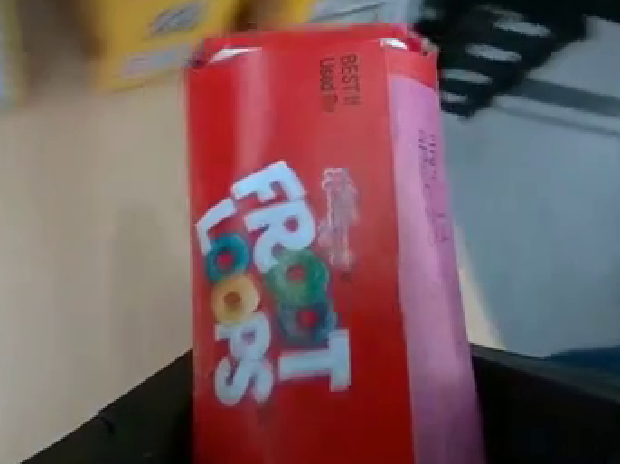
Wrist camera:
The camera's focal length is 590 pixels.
### How far away from the viewer does the gripped red box at [328, 280] sit?
[1] 34 cm
[2] 4 cm
[3] 16 cm
[4] 8 cm
[4]

### need to line up on the yellow boxes at [172, 2], how much each way
[1] right by 4 cm; up by 7 cm
[2] right by 4 cm; down by 7 cm
[3] left by 4 cm; up by 7 cm
[4] left by 4 cm; down by 7 cm
[3]

### Vertical offset of the gripped red box at [328, 280] w.r.t. gripper axis, end-effector frame.
[1] up by 3 cm
[2] down by 3 cm
[1]

